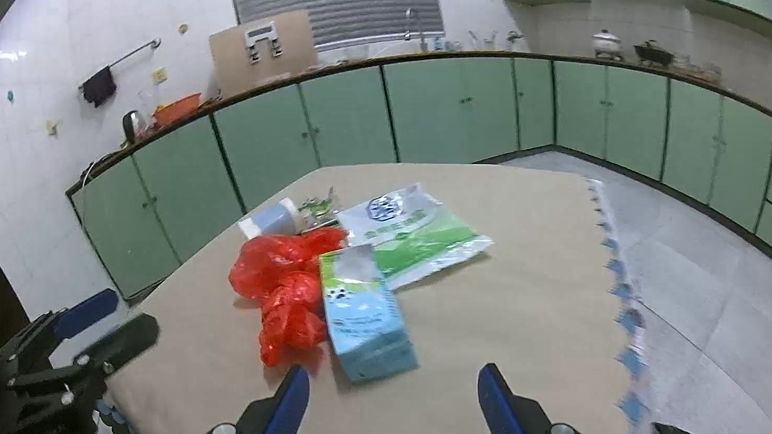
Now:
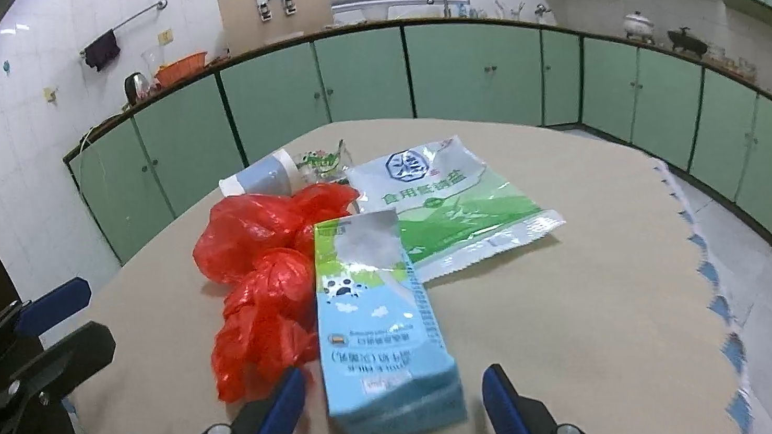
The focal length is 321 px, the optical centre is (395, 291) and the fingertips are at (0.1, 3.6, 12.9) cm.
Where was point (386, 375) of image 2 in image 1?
[367, 336]
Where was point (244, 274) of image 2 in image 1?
[270, 290]
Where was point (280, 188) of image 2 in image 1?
[288, 228]
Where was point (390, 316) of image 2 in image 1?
[370, 309]
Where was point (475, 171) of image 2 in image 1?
[433, 210]
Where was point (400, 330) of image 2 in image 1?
[376, 316]
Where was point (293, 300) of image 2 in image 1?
[309, 302]
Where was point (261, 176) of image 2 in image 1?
[273, 219]
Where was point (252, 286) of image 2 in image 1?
[282, 294]
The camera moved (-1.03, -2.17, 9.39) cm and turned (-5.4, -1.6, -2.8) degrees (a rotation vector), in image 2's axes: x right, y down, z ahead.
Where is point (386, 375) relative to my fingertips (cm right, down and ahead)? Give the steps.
In image 1: (367, 336)
Lens distortion: small
With the camera's turn undone = (367, 336) rotated by (5.4, 1.6, 2.8) degrees = (375, 304)
Disparity in y = 304 - 375 = -71 px
Pixels from centre = 304 - 291 = 13 px
Depth = (focal length × move down - pixels from centre × move ahead) / disparity = (321 × (-2.17) - 13 × 9.39) / (-71) = (-696.57 - 122.07) / (-71) = -818.64 / (-71) = 11.5 cm
Right of the camera = (x - centre x) × depth / focal length = (386 - 395) × 11.5 / 321 = -0.3 cm
Down from the camera = (y - centre y) × depth / focal length = (375 - 291) × 11.5 / 321 = 3.0 cm
From the fingertips = (right, down, depth) - fingertips = (-0.3, 3.0, 11.5) - (0.1, 3.6, 12.9) = (-0.4, -0.6, -1.4) cm
If I closed now, would that point be between the fingertips? yes
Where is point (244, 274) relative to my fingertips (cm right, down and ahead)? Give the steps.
In image 1: (270, 290)
Lens distortion: small
With the camera's turn undone = (270, 290) rotated by (5.4, 1.6, 2.8) degrees = (280, 254)
Disparity in x = 280 - 244 = 36 px
Pixels from centre = 280 - 395 = -115 px
Depth = (focal length × move right - pixels from centre × move ahead) / disparity = (321 × (-1.03) - (-115) × 9.39) / 36 = (-330.63 - (-1079.85)) / 36 = 749.22 / 36 = 20.8 cm
Right of the camera ≈ -10.7 cm
Down from the camera ≈ -1.2 cm
From the fingertips = (right, down, depth) - fingertips = (-10.7, -1.2, 20.8) - (0.1, 3.6, 12.9) = (-10.8, -4.8, 7.9) cm
If I closed now, would that point be between the fingertips? no
